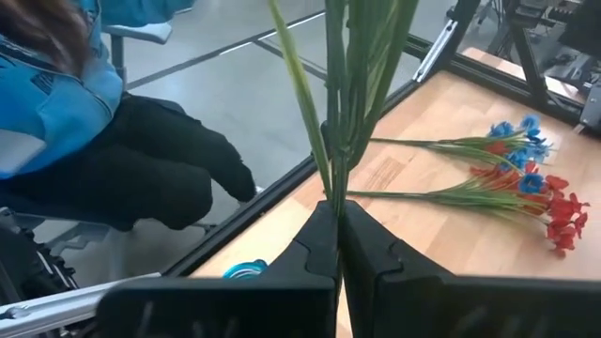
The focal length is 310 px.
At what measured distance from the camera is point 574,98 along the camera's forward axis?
661 mm

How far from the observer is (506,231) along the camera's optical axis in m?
0.424

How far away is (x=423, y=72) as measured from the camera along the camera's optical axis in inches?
26.81

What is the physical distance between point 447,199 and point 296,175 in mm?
226

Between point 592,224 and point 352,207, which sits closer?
point 352,207

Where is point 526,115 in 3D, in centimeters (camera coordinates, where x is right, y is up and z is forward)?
(44.2, 9.8, 58.8)

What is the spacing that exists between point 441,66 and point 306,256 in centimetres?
77.2

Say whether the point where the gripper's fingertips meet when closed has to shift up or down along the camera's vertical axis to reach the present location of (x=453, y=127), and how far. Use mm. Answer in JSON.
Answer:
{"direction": "up", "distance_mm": 93}

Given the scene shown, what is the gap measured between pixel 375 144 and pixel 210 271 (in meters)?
0.334

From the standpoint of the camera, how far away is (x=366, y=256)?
6.6 centimetres

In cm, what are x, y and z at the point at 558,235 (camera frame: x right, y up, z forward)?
(33.9, -9.0, 39.5)

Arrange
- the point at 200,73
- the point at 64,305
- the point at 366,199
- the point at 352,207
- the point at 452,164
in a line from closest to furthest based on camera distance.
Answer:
the point at 352,207 → the point at 64,305 → the point at 366,199 → the point at 452,164 → the point at 200,73

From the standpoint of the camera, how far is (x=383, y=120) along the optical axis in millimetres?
577

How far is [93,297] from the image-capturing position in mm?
264

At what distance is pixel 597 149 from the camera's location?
56.8 centimetres

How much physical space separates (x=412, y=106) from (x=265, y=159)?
1.058m

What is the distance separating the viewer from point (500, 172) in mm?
473

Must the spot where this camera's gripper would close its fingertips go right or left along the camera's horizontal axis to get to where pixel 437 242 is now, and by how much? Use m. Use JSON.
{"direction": "right", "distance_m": 0.173}

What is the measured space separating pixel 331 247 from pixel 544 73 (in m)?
0.761

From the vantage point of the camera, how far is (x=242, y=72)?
2126mm

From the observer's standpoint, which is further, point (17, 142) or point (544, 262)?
point (17, 142)

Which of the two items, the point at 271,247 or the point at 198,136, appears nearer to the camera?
the point at 271,247

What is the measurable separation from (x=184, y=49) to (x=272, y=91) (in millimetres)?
839

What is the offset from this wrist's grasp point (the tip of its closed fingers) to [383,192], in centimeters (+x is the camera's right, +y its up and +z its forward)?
(11.4, -2.1, 34.3)

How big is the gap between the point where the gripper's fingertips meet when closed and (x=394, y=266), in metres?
0.048

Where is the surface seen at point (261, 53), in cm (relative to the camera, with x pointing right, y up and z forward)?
(-28.8, 85.5, 231.4)

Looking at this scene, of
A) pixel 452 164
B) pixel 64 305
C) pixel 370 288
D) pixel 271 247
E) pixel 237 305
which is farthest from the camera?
pixel 452 164
